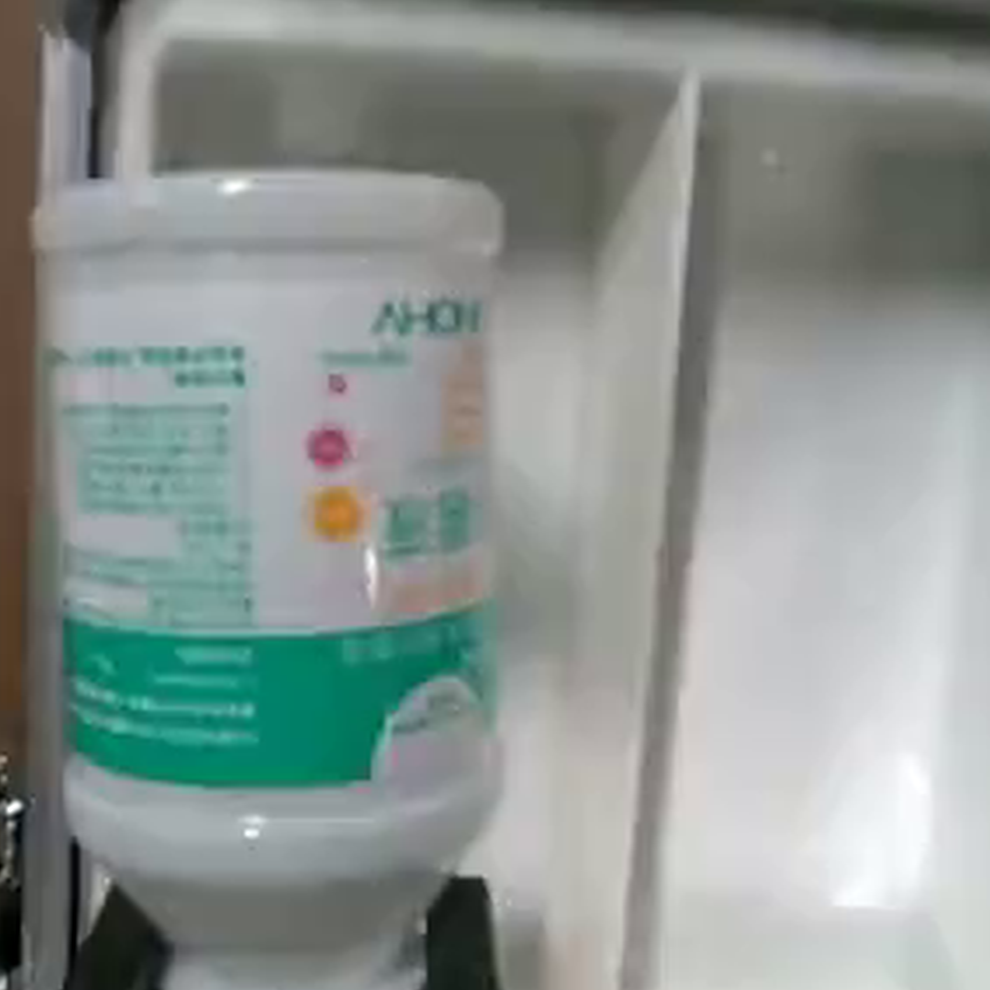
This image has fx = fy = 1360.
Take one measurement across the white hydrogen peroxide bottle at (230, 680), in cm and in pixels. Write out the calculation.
Physical size ≈ 4.1 cm
Opposite edges: (64, 680), (488, 680)
Size in pixels = 488 - 64 = 424 px
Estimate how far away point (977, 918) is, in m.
0.212
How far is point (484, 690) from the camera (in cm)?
13.4
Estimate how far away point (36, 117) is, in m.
0.263
